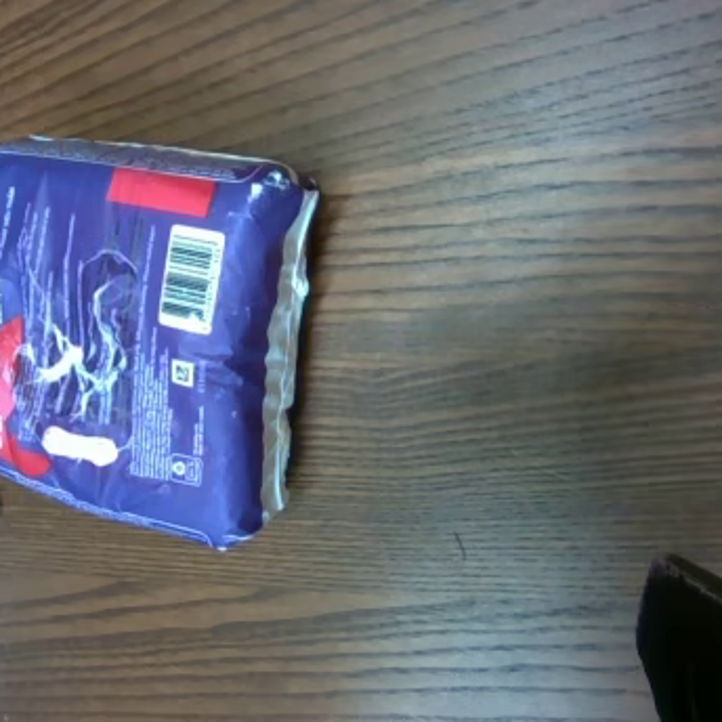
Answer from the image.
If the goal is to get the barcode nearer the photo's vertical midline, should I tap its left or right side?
left
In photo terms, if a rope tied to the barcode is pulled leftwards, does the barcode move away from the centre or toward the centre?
away from the centre
